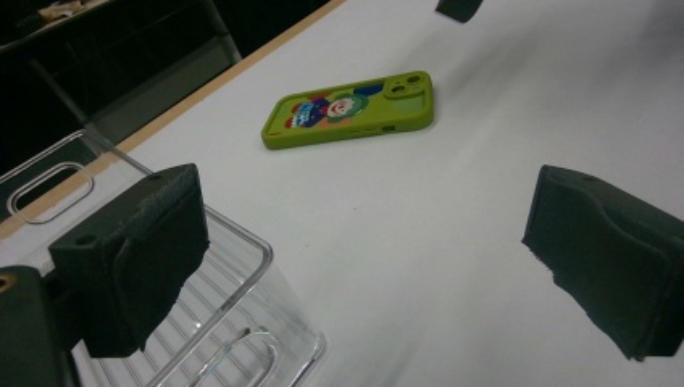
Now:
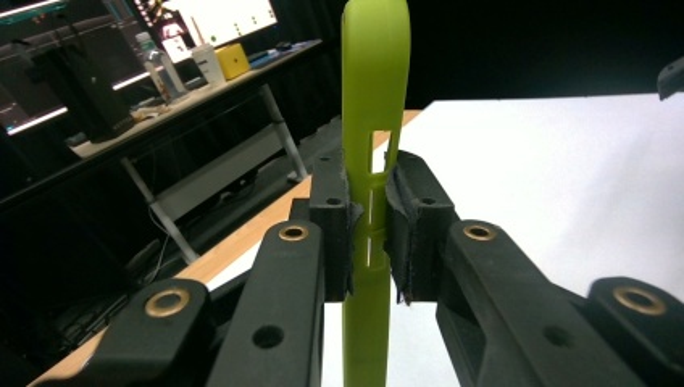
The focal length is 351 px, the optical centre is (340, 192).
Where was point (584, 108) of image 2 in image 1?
out of view
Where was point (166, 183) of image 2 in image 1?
[101, 102]
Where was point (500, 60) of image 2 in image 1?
out of view
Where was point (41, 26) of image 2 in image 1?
out of view
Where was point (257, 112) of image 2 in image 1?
[196, 20]
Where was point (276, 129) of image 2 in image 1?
[221, 43]
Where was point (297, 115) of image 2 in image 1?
[245, 30]
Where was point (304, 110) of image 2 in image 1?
[252, 24]
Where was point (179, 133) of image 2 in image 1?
[109, 45]
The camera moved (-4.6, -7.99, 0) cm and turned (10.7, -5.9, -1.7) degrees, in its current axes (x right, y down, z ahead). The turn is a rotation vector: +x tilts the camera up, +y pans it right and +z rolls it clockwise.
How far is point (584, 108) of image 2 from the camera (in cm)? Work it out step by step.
In image 1: out of view, so can't triangulate
Depth by eye ≈ 48.2 cm
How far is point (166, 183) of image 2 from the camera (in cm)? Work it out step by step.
In image 1: (101, 102)
Lens distortion: small
Corrected for the turn = (101, 102) rotated by (-10.7, 5.9, 1.7) degrees = (158, 167)
Parallax in y = 167 - 183 = -16 px
Pixels from centre = 167 - 192 = -25 px
Depth = (focal length × move down - pixels from centre × move ahead) / parallax = (351 × (-7.99) - (-25) × 0) / (-16) = (-2804.49 - 0) / (-16) = -2804.49 / (-16) = 175.3 cm
